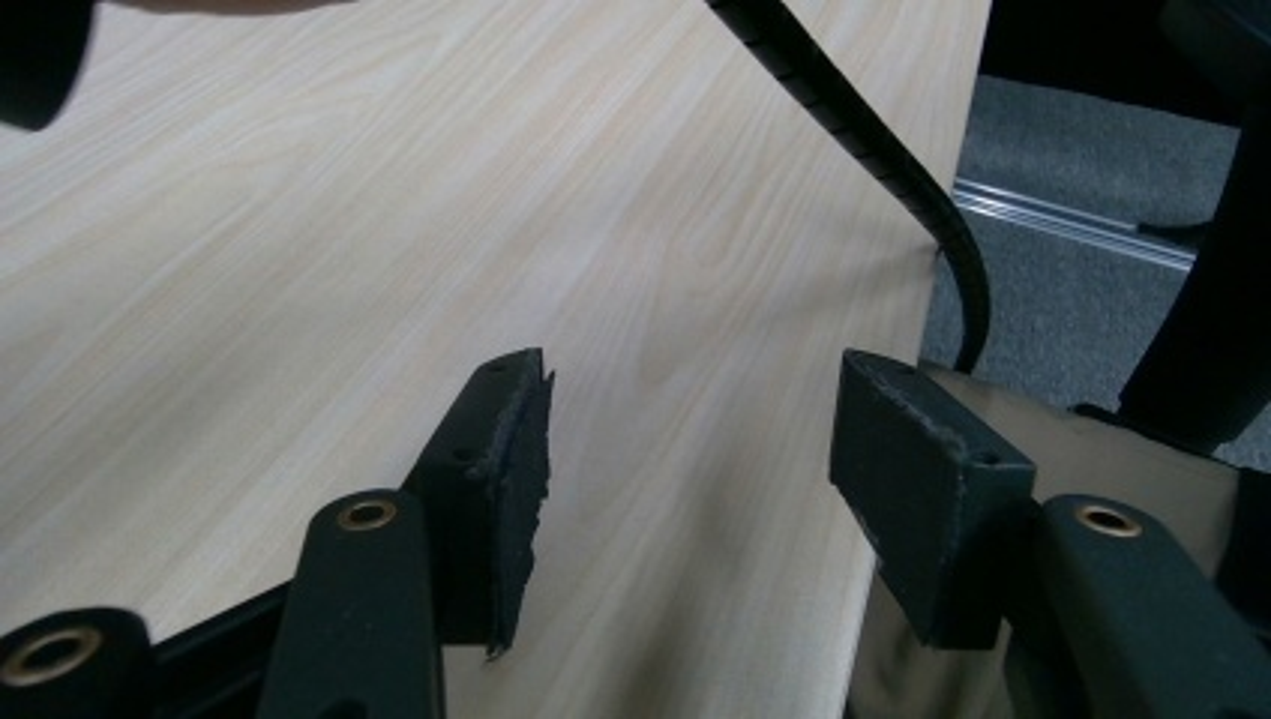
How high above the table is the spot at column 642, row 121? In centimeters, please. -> 0.0
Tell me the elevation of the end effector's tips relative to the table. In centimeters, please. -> 5.7
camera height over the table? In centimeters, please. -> 15.2
